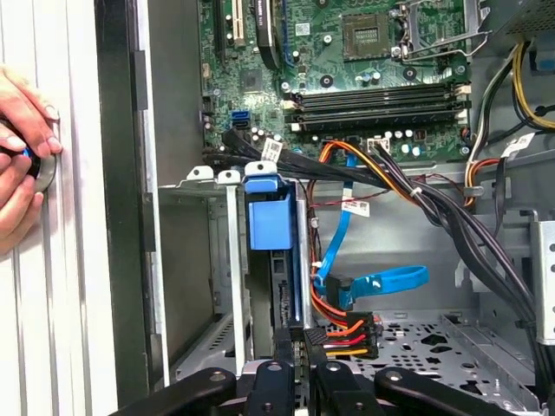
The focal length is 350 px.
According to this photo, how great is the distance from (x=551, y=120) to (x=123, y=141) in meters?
0.353

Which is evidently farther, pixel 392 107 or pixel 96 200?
pixel 96 200

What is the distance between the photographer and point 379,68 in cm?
31.5

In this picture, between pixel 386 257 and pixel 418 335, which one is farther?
pixel 386 257

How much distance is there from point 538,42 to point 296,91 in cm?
21.3

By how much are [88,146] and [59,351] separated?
9.08 inches

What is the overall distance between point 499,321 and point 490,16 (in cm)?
24.8

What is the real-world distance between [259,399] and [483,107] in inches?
12.35

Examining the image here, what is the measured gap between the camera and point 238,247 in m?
0.193

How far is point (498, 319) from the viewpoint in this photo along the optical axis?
0.281 m

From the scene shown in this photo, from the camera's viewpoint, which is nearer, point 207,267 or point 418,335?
point 418,335

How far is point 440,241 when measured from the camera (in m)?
0.328

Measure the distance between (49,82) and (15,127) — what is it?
0.223 ft

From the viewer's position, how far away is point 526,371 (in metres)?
0.210

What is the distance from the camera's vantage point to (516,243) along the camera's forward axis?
0.307 metres

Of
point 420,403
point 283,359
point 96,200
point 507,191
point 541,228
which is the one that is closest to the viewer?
point 420,403

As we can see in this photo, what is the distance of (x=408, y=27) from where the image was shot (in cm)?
30.4

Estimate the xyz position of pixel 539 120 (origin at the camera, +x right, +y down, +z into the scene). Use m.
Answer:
(0.207, -0.071, 0.266)

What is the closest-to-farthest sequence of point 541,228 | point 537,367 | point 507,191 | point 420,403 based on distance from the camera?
point 420,403, point 541,228, point 537,367, point 507,191

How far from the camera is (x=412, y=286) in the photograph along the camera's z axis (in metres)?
0.195

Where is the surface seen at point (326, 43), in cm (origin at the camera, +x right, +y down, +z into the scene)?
(4.8, -15.7, 31.9)

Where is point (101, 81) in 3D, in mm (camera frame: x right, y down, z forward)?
(-92, -69, 180)

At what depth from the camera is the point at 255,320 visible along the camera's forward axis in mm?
194
